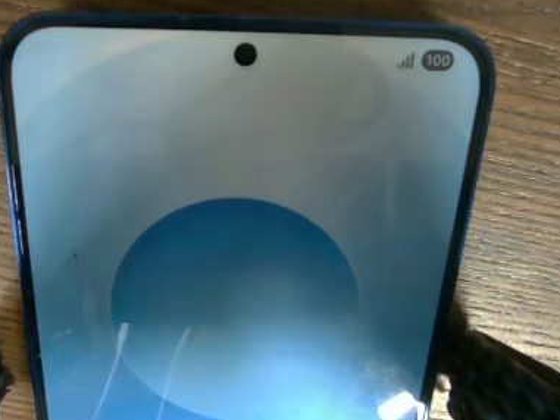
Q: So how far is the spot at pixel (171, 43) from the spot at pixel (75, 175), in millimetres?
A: Approximately 26 millimetres.
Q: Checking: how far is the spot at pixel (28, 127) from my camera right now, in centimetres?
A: Approximately 7.1 centimetres.
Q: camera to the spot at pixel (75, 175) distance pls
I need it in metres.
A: Approximately 0.074 metres.
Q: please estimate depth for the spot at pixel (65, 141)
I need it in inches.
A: Approximately 2.9 inches.
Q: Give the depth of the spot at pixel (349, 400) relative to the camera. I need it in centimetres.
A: Approximately 9.3 centimetres.
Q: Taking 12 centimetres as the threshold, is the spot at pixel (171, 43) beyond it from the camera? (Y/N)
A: N.
